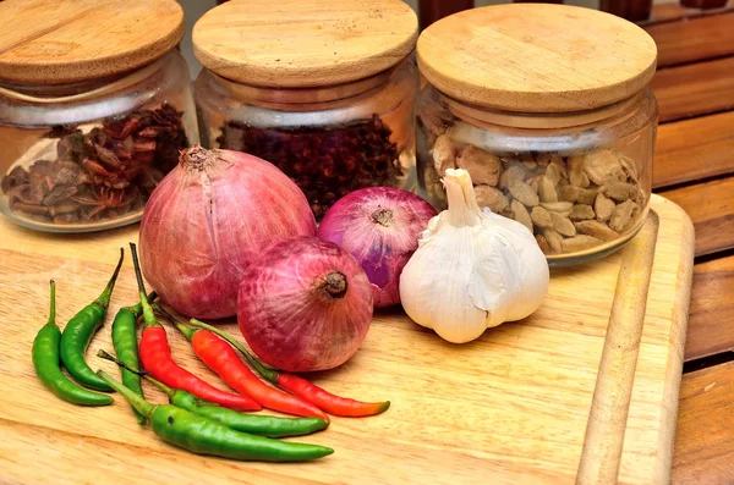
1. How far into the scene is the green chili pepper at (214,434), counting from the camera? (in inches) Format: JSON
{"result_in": 19.7}
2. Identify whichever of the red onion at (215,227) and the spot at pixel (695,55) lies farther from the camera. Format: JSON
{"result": "spot at pixel (695,55)"}
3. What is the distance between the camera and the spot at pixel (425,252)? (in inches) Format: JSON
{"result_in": 21.4}
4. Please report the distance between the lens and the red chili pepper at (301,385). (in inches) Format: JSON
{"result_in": 20.8}
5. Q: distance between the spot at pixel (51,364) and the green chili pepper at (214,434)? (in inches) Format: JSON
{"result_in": 2.9}
